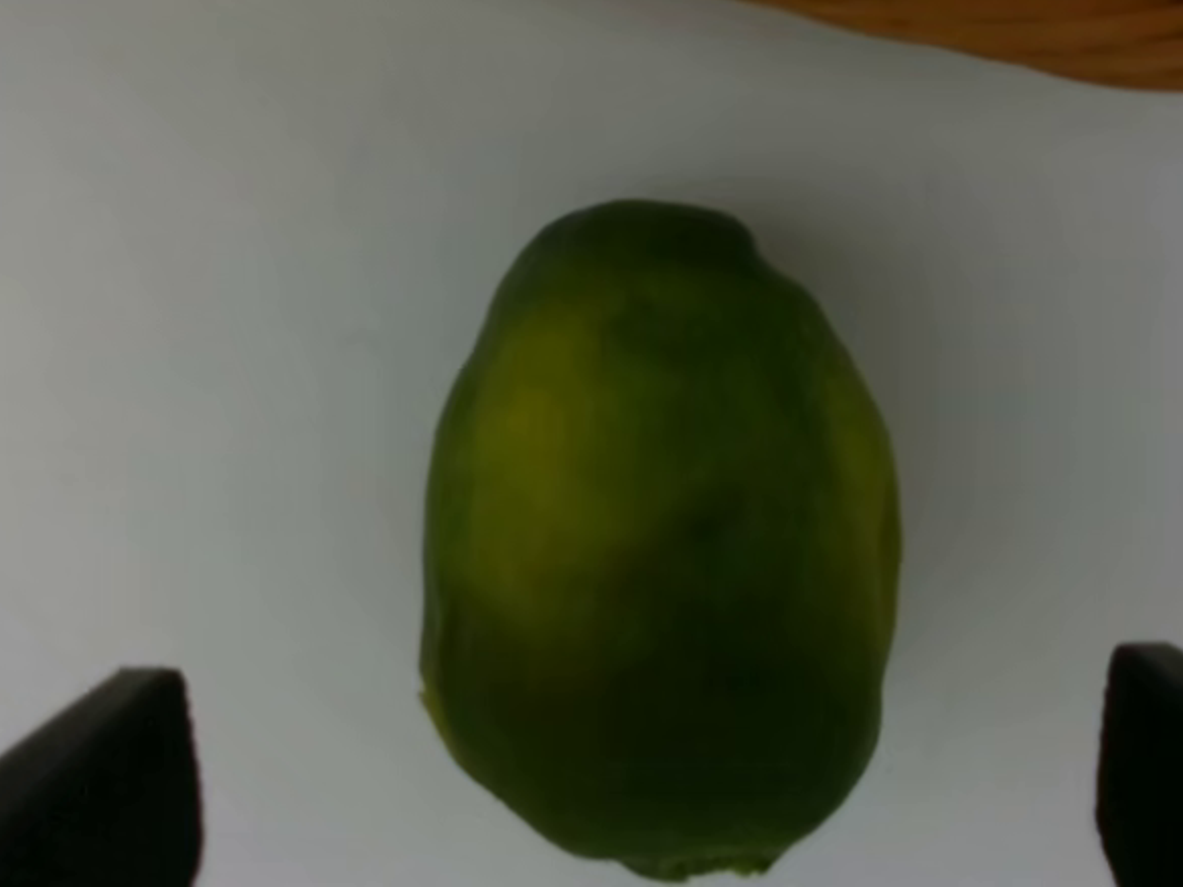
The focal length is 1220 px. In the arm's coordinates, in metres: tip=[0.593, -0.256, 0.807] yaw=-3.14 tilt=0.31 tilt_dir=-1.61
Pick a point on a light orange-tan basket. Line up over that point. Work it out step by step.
Light orange-tan basket: at (1125, 1)
Spot straight below the gripper: (643, 676)
Error right in the image: about 0.048 m
Error up in the image: about 0.071 m
Image right, in the arm's axes = (cos(yaw), sin(yaw)) = (cos(-3.14), sin(-3.14)) = (-1.000, -0.002)
Image up, in the arm's axes = (-sin(yaw), cos(yaw)) = (0.002, -1.000)
Move = error right * image right + error up * image up = 0.048 * (-1.000, -0.002) + 0.071 * (0.002, -1.000) = (-0.048, -0.071) m
Target = tip + move = (0.593, -0.256) + (-0.048, -0.071) = (0.545, -0.327) m
Length of the move = sqrt((-0.048)^2 + (-0.071)^2) = 0.086 m
Lined up before the move (within 0.02 m)? 0.086 >= 0.02, so no
